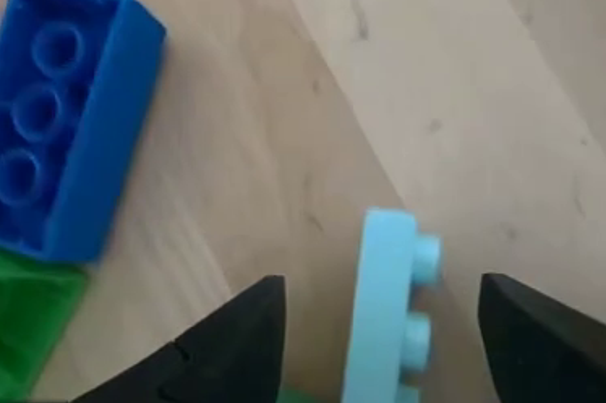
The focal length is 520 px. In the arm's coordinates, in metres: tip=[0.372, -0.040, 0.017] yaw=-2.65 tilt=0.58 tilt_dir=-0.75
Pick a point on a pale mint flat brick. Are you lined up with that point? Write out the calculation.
Pale mint flat brick: pixel (388, 364)
Where the gripper would land: (379, 294)
Error right in the image ≈ 0.003 m
Error up in the image ≈ -0.013 m
Image right, in the arm's axes = (cos(yaw), sin(yaw)) = (cos(-2.65), sin(-2.65)) = (-0.882, -0.472)
Image up, in the arm's axes = (-sin(yaw), cos(yaw)) = (0.472, -0.882)
Move = error right × image right + error up × image up = 0.003 × (-0.882, -0.472) + (-0.013) × (0.472, -0.882) = (-0.009, 0.010) m
New position = tip + move = (0.372, -0.040) + (-0.009, 0.010) = (0.363, -0.030) m
Distance to move = √((-0.009)² + 0.010²) = 0.013 m
Lined up (within 0.02 m)? 0.013 < 0.02, so yes
